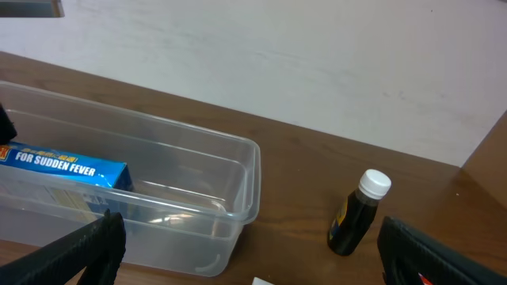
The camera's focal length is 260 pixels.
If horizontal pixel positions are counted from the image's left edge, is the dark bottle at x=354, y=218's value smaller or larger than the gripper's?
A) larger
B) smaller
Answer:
A) larger
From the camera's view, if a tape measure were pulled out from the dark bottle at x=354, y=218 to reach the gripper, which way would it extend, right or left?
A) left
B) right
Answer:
A) left
